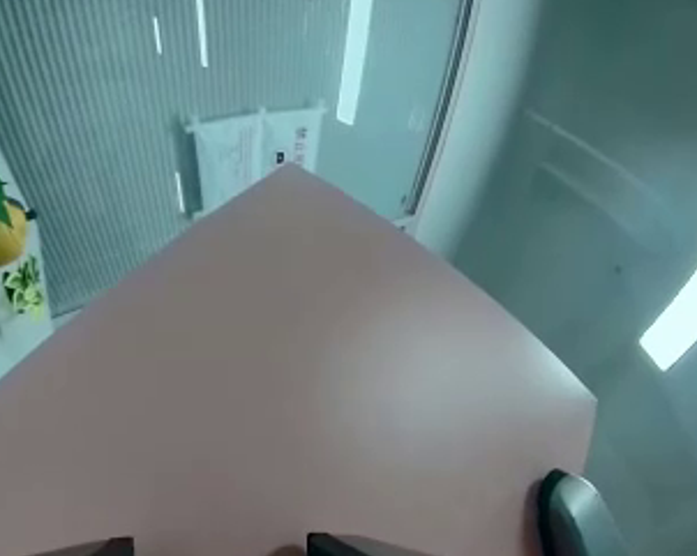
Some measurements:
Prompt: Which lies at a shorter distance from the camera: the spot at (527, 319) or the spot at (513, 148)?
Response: The spot at (513, 148)

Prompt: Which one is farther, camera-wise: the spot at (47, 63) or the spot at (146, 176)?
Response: The spot at (146, 176)

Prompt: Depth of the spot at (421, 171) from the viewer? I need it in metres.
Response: 1.83 metres

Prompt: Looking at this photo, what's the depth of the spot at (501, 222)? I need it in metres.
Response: 2.46 metres

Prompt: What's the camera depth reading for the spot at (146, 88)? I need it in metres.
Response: 0.86 metres

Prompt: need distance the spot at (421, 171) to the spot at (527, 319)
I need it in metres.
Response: 1.39 metres

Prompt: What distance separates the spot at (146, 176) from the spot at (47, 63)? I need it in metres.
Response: 0.45 metres

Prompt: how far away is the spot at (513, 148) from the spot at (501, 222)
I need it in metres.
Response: 0.50 metres

